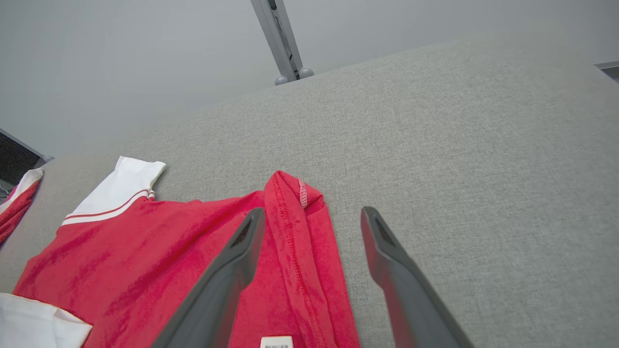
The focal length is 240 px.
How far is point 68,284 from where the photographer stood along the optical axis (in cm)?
24.4

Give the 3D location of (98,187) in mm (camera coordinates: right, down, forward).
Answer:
(-304, -8, 337)

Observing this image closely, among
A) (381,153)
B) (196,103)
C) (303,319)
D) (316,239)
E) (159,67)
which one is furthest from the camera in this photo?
(196,103)

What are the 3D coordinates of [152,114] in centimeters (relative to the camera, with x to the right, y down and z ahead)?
(-49.9, -25.1, 74.9)

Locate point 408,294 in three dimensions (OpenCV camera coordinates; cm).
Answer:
(2.9, 2.9, 6.8)

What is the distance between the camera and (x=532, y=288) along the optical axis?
6.02 inches

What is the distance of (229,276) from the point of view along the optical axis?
0.070 m

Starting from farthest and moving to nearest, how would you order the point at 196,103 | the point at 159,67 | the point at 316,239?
the point at 196,103 → the point at 159,67 → the point at 316,239

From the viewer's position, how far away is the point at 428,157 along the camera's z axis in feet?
0.737

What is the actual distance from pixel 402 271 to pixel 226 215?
193 millimetres

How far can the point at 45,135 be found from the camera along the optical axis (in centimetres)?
80.1

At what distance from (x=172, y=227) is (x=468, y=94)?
1.150ft

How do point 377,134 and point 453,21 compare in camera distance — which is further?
point 453,21

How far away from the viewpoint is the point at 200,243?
22.9cm

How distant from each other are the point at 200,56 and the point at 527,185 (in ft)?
2.336

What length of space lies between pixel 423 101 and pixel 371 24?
0.415 meters

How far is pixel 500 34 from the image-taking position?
0.329 m

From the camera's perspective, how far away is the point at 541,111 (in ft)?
0.746

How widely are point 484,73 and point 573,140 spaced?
0.128 meters

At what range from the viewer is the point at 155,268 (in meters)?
0.220

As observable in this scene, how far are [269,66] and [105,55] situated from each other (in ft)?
1.395

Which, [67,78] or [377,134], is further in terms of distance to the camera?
[67,78]

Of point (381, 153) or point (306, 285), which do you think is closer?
point (306, 285)
